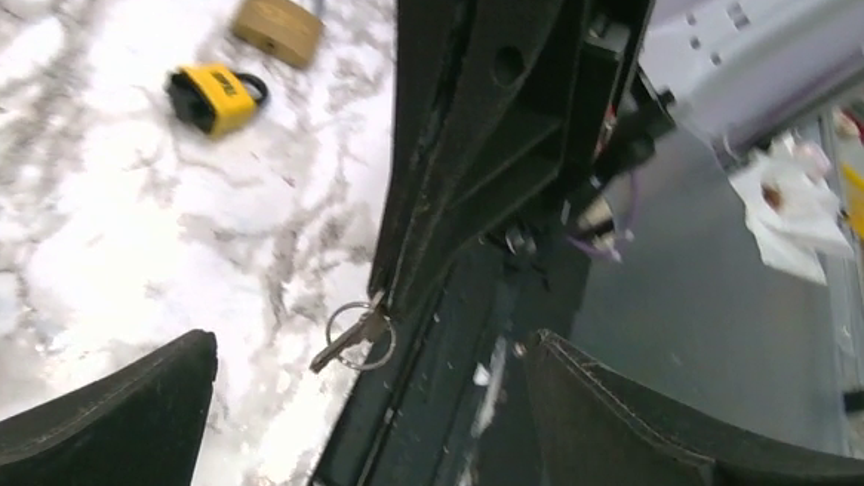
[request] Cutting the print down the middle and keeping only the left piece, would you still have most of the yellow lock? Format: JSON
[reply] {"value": "yes"}
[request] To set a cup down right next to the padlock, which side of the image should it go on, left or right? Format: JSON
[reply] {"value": "left"}
